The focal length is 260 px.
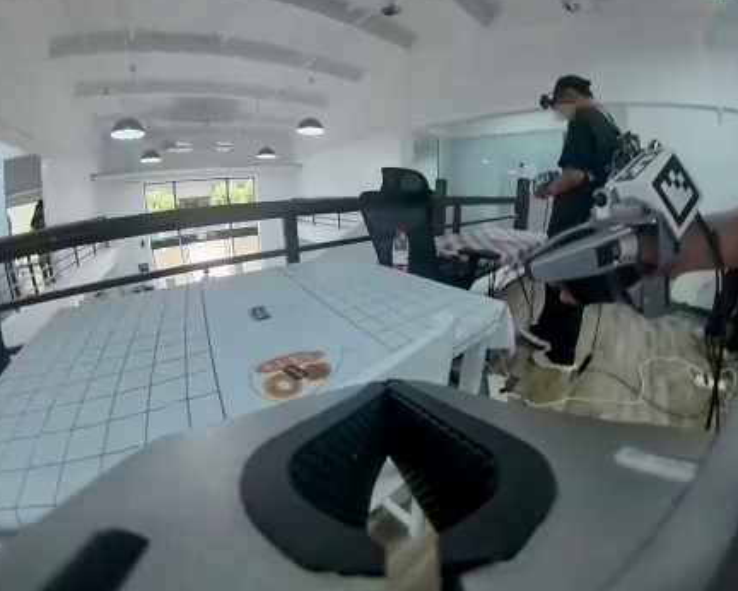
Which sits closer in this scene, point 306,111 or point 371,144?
point 371,144

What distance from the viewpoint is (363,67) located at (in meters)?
3.437

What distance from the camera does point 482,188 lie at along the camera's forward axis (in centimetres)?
401.2

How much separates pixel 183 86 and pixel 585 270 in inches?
230.02

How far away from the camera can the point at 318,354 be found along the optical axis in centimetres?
48.8

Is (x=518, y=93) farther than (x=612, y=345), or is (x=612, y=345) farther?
(x=518, y=93)

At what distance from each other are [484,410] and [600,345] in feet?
7.393

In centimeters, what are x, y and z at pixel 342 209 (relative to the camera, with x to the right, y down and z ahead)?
(-13.4, -42.8, 123.0)

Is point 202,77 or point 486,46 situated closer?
point 486,46

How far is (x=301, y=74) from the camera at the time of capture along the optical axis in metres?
3.521

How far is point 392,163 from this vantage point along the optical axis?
4079 millimetres

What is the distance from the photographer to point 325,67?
132.55 inches

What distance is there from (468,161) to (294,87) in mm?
3658

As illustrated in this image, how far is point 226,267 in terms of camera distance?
3.386 feet

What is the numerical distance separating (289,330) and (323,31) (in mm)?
4313

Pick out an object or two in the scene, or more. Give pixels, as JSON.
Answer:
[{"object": "table", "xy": [134, 373]}]

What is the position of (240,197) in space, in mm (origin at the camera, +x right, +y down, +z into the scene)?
(-3231, -2364, 5724)

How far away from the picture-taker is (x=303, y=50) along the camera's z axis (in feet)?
9.574
